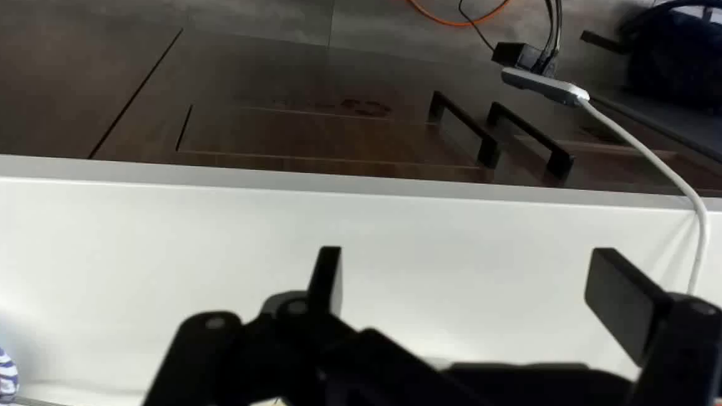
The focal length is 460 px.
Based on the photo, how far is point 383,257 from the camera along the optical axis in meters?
0.456

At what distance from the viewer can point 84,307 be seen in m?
0.417

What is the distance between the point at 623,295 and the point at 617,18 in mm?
1412

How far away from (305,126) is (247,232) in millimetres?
225

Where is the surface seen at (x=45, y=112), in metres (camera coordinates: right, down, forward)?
(-0.335, -0.096, 0.501)

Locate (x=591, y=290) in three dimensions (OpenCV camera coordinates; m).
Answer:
(0.080, 0.030, 0.155)

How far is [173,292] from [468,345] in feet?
1.108

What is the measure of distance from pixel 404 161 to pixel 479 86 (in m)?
0.501

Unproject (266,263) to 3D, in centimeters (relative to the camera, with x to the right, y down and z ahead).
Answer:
(-8.9, 5.7, 43.1)

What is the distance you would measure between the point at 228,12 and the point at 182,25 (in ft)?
0.334

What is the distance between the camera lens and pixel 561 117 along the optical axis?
84.1 centimetres

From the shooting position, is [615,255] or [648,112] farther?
[648,112]

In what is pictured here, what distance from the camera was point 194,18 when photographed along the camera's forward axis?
103.8 centimetres

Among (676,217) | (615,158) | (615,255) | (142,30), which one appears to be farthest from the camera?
(142,30)

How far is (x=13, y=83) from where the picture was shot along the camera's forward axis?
56.0 centimetres

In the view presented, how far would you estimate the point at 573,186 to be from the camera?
547 millimetres

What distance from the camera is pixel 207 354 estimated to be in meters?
0.097

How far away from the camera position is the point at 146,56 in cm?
75.0

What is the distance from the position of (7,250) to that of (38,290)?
44mm

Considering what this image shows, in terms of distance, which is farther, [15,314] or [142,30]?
[142,30]

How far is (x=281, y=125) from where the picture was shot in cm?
58.7

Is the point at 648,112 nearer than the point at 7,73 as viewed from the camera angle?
No

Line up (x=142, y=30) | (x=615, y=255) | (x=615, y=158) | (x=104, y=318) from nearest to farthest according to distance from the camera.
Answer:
(x=615, y=255)
(x=104, y=318)
(x=615, y=158)
(x=142, y=30)
